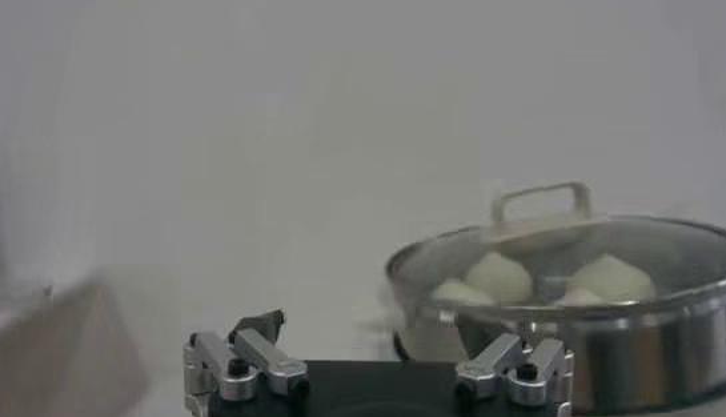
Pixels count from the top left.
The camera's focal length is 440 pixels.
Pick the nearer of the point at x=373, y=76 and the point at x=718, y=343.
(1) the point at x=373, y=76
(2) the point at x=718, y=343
2

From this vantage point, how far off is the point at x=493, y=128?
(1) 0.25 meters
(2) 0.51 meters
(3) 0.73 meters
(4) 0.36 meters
3

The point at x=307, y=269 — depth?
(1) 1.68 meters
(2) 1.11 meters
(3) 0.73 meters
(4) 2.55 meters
3

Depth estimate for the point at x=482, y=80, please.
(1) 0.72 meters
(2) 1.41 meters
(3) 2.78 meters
1

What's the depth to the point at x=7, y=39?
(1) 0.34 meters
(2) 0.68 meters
2

